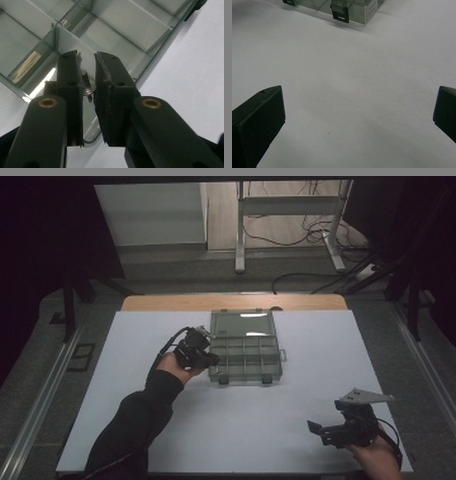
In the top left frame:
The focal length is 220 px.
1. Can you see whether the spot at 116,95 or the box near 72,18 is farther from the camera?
box near 72,18
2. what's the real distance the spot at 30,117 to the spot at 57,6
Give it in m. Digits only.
0.147
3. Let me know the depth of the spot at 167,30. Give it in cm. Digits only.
16.1
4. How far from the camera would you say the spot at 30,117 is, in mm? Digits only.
66
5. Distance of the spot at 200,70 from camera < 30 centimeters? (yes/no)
Yes
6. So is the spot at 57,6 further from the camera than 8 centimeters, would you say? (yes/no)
Yes
